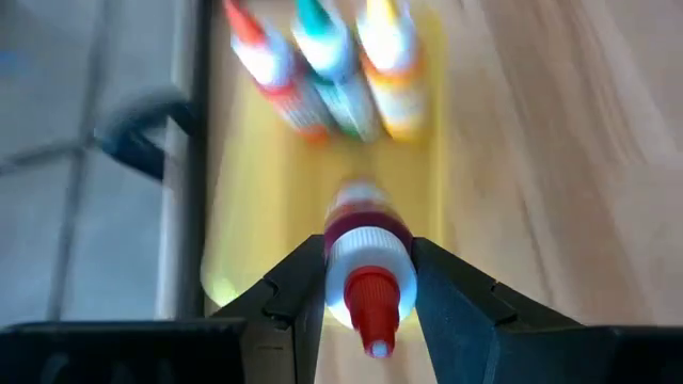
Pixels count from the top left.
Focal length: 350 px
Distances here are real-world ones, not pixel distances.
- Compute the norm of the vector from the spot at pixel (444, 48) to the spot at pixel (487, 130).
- Approx. 7.7 centimeters
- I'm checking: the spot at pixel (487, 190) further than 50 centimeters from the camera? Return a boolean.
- False
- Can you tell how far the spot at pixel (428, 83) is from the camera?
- Approx. 20.0 centimeters
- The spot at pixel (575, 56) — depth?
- Approx. 23.5 centimeters
